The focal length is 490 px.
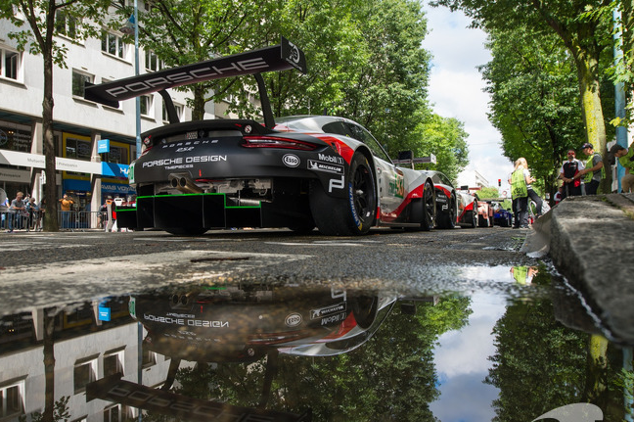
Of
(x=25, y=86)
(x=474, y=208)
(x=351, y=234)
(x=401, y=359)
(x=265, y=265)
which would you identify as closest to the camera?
(x=401, y=359)

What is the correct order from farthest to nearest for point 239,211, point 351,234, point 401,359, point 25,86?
point 25,86 → point 351,234 → point 239,211 → point 401,359

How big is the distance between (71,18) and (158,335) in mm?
17025

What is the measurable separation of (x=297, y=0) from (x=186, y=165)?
15247 mm

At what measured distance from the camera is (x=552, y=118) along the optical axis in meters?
24.9

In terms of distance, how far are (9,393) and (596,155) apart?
1203 centimetres

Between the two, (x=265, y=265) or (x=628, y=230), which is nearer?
(x=628, y=230)

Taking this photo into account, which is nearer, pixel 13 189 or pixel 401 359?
pixel 401 359

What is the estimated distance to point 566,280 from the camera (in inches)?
72.1

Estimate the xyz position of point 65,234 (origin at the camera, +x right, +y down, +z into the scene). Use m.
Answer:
(-4.36, 0.41, 8.32)

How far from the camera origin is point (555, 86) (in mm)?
25301

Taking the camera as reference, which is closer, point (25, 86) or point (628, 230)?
point (628, 230)

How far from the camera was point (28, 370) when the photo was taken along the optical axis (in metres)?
0.89

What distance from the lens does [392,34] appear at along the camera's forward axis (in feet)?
90.0

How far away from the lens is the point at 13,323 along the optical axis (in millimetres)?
1227

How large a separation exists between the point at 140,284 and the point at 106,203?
22.8 meters

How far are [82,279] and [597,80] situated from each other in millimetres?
14359

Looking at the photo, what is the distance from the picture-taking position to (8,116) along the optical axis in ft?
66.3

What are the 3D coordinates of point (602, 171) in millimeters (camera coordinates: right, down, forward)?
(7317, -999, 13102)

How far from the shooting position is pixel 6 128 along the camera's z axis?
2044cm

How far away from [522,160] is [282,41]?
29.3 ft

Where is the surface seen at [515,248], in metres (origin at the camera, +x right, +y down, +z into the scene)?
(1.49, 0.28, 3.80)

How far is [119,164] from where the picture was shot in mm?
25565
